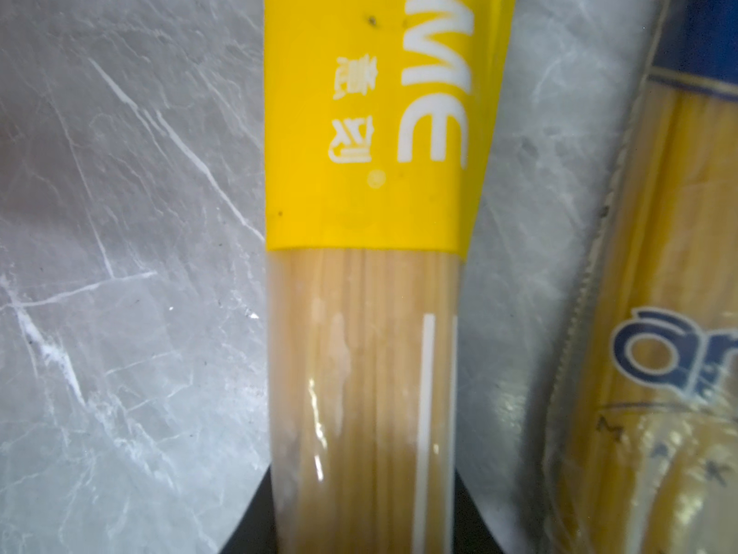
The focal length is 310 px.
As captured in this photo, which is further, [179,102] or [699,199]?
[179,102]

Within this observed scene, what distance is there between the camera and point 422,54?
0.069 m

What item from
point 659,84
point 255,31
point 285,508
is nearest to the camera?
point 285,508

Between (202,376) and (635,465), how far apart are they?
13.9 centimetres

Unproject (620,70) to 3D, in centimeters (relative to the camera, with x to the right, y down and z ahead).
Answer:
(8.0, -6.1, 9.7)

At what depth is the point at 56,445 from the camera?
137 millimetres

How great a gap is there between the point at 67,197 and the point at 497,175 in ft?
0.577

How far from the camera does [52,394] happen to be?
5.38 inches

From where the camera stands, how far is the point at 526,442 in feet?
0.342

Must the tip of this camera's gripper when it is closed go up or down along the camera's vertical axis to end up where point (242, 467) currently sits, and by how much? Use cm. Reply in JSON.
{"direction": "down", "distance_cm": 2.1}

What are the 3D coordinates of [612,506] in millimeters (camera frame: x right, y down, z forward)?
(60, 53, 78)

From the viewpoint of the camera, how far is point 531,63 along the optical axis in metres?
0.101

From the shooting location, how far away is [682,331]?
0.071 m

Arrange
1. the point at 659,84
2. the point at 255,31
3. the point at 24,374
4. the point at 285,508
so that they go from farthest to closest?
the point at 24,374
the point at 255,31
the point at 659,84
the point at 285,508

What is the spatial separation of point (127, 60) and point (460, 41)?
13.8 cm

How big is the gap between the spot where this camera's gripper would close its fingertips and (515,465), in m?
0.052

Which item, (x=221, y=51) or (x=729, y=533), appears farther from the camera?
(x=221, y=51)

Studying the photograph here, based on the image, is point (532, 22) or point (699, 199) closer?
point (699, 199)

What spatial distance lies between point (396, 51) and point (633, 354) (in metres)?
0.088

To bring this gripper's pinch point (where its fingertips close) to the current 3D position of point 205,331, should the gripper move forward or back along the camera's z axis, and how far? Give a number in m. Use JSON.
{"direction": "forward", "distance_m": 0.028}

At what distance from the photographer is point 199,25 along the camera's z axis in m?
0.121

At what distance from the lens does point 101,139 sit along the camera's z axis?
5.11 inches

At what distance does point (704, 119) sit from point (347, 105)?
0.085 meters

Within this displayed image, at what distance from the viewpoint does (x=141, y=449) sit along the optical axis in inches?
5.10

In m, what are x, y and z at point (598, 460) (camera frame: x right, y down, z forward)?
(0.059, 0.044, 0.081)

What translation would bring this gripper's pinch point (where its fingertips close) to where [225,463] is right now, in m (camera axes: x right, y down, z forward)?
(-0.055, 0.020, 0.028)

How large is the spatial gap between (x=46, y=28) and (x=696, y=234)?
0.245m
